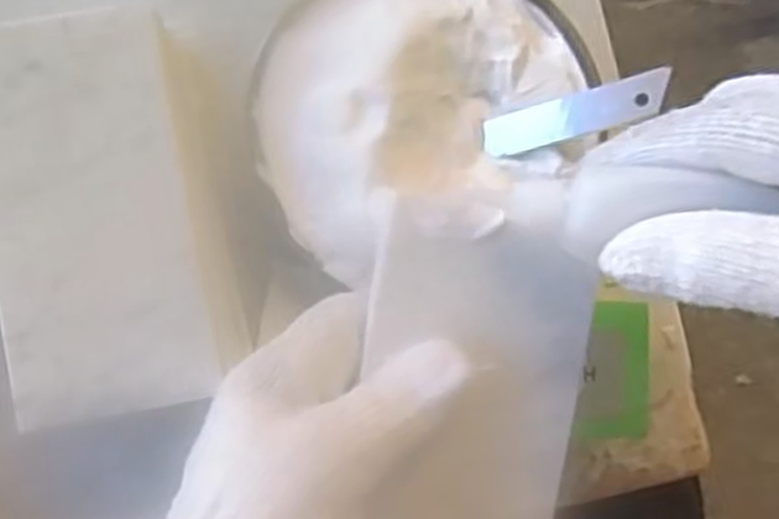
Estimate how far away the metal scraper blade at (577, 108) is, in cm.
37.4
